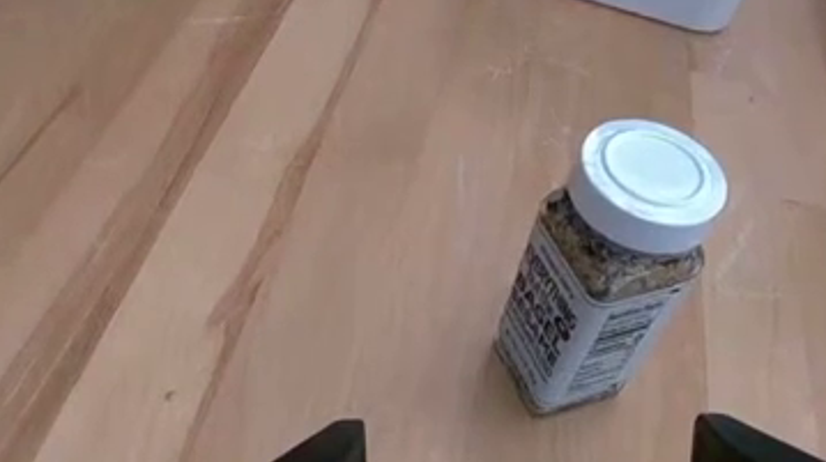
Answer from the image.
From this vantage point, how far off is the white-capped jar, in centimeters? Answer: 22.0 centimeters
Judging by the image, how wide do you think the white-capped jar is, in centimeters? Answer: 5.4 centimeters
